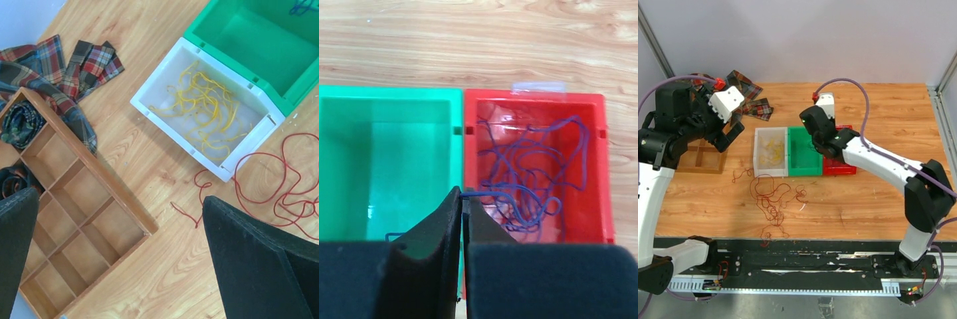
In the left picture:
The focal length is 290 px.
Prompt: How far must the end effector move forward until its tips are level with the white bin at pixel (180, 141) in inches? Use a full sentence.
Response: Along where the gripper points, the separation between its tips and the white bin at pixel (180, 141) is 7.8 inches.

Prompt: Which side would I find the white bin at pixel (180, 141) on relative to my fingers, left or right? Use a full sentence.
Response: In the photo, the white bin at pixel (180, 141) is found to the right of the gripper.

